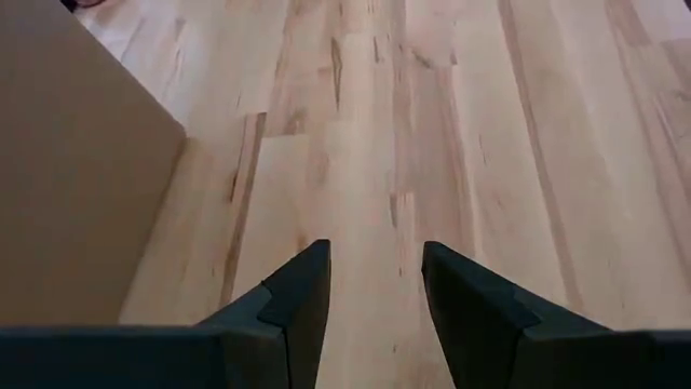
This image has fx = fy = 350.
[request] Tell me the distance from the viewpoint to the spot at pixel (571, 318).
[reply] ~2.4 inches
[request] Give the depth of the spot at pixel (112, 159) relative to the camera.
[reply] ~9.3 inches
[request] How far back from the lens is the spot at pixel (227, 222)?
[reply] ~10.9 inches
[request] Camera-to-spot at pixel (122, 97) range?
[reply] ~9.7 inches
[request] How far does the spot at pixel (571, 318) sit from the spot at pixel (404, 119)?
[reply] ~9.6 inches
[request] Tell me how far into the scene the spot at pixel (404, 119) sits, measured from the camera.
[reply] ~11.4 inches
[request] Range to the spot at pixel (586, 245)?
[reply] ~8.5 inches
